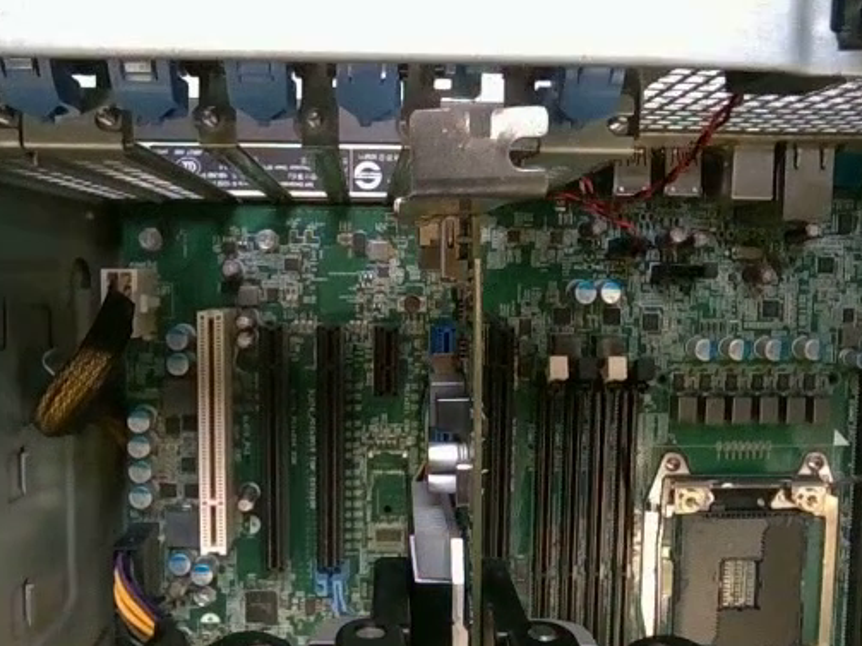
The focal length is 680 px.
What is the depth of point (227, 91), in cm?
13.0
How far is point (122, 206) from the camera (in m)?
0.241
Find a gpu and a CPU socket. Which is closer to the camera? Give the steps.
Gpu: pixel (454, 490), depth ≈ 13.6 cm
CPU socket: pixel (739, 559), depth ≈ 25.6 cm
Comparison: 13.6 < 25.6
Closer to the camera: gpu
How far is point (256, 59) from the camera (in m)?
0.092
